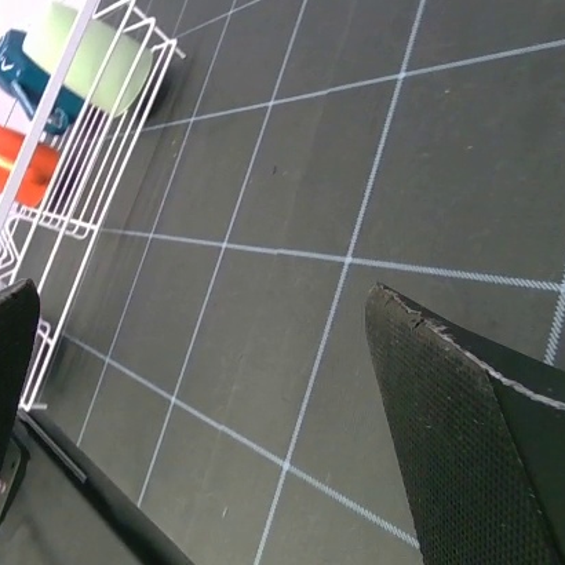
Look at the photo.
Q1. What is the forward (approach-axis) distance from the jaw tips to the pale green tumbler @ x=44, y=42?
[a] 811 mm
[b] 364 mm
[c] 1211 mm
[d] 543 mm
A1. b

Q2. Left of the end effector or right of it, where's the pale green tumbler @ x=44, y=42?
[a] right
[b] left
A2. b

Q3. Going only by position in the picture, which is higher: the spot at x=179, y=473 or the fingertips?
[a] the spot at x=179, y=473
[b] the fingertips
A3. b

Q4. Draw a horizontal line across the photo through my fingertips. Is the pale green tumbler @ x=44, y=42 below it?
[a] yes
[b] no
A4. b

